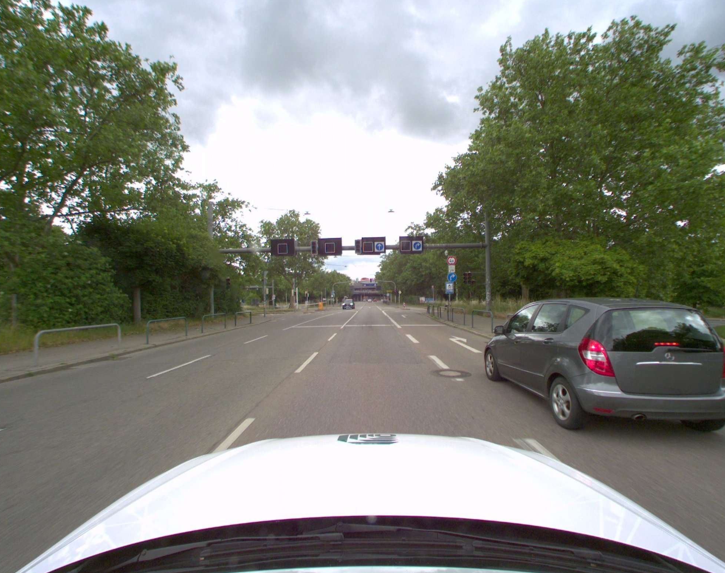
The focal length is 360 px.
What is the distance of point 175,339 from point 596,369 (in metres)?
15.2

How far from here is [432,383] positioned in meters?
6.42

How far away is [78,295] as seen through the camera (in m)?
14.9

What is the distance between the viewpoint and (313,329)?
19.1 m

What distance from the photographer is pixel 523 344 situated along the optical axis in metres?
5.30

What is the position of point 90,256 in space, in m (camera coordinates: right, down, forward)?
(-11.87, -1.29, 15.68)

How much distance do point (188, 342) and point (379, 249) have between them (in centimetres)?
1597

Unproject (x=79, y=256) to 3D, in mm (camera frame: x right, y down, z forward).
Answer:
(-11977, -1223, 15179)

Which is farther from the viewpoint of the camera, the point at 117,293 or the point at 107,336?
the point at 117,293

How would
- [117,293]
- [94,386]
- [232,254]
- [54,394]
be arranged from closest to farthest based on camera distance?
[54,394]
[94,386]
[117,293]
[232,254]

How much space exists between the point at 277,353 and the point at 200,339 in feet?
22.0

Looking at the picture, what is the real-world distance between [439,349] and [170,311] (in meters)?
19.0

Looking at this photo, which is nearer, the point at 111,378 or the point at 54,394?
the point at 54,394

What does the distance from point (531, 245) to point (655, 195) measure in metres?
5.25

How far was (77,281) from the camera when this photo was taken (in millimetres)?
14768

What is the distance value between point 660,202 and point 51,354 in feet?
82.1

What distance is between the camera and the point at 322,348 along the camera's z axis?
1110 centimetres

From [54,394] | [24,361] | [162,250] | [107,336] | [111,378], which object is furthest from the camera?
[162,250]

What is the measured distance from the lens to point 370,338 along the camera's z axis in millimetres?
13995

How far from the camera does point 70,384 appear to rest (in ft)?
23.2

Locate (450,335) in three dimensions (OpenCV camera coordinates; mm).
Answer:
(3761, 2062, 15224)

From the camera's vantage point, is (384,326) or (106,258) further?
(384,326)

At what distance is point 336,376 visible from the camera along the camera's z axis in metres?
7.08
